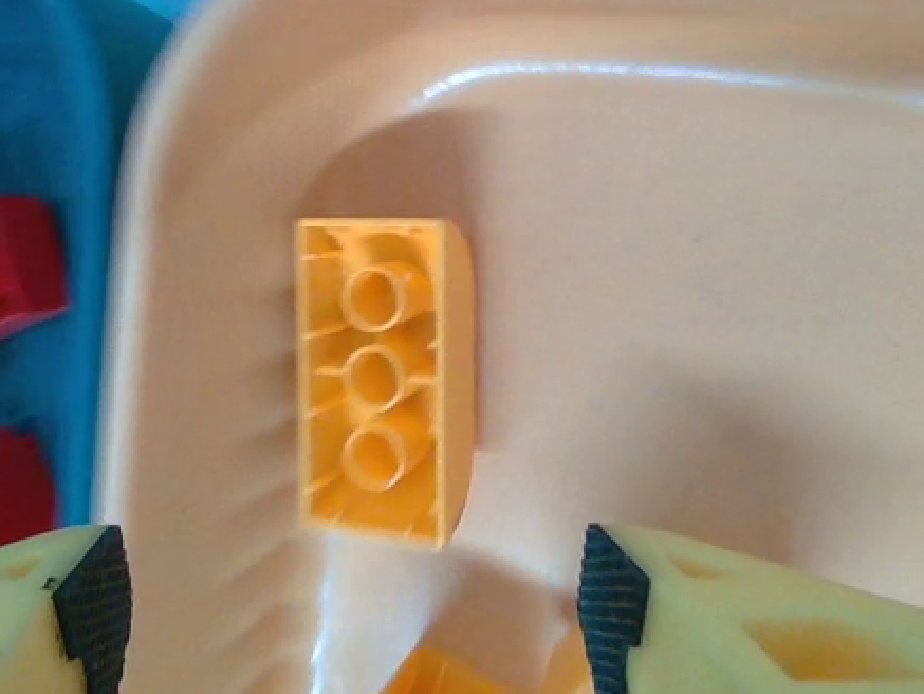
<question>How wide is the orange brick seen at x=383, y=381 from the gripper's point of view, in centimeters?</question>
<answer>3.6 centimeters</answer>
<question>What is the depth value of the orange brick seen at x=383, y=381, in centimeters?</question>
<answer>17.0 centimeters</answer>
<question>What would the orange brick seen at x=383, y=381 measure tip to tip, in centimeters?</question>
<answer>6.3 centimeters</answer>
